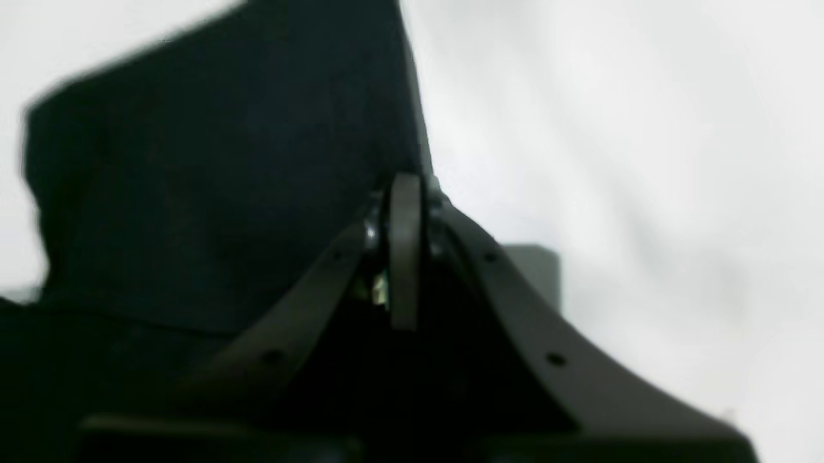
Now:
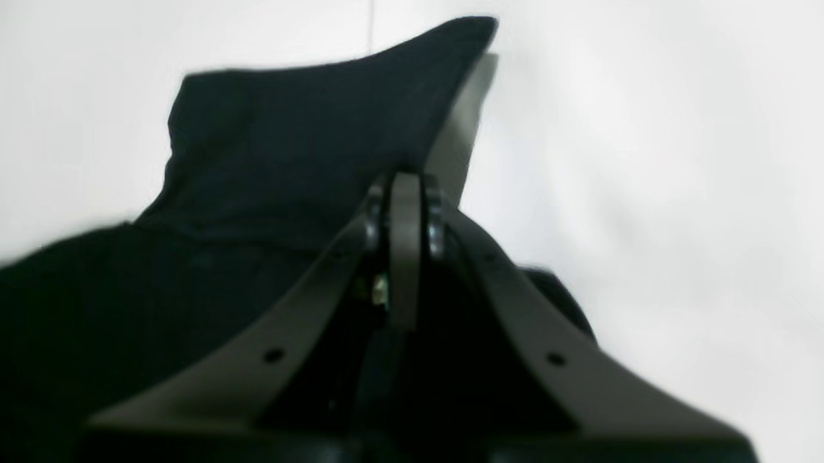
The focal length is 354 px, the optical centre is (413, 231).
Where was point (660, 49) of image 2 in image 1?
[676, 66]
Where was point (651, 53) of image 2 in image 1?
[666, 70]
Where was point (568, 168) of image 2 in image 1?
[564, 212]
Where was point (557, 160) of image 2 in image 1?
[551, 202]
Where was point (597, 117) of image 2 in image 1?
[600, 149]
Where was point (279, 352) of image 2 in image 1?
on the gripper
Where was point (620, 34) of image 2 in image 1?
[630, 46]
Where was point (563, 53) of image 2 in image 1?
[560, 69]
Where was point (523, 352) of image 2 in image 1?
on the gripper
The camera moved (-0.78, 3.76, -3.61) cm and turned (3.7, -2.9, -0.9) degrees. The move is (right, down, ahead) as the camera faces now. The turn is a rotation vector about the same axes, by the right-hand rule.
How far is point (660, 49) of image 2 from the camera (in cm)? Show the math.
Same point in image 1: (676, 66)
Lens distortion: small
Corrected for the turn = (676, 66) rotated by (-3.7, 2.9, 0.9) degrees = (699, 91)
Disparity in y = 91 - 49 = 42 px
Pixels from centre = 91 - 231 = -140 px
Depth = (focal length * move down - pixels from centre * move ahead) / disparity = (354 * 3.76 - (-140) * (-3.61)) / 42 = (1331.04 - 505.4) / 42 = 825.64 / 42 = 19.7 cm
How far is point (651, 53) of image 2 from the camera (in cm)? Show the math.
Same point in image 1: (666, 70)
Lens distortion: small
Corrected for the turn = (666, 70) rotated by (-3.7, 2.9, 0.9) degrees = (689, 95)
Disparity in y = 95 - 53 = 42 px
Pixels from centre = 95 - 231 = -136 px
Depth = (focal length * move down - pixels from centre * move ahead) / disparity = (354 * 3.76 - (-136) * (-3.61)) / 42 = (1331.04 - 490.96) / 42 = 840.08 / 42 = 20.0 cm
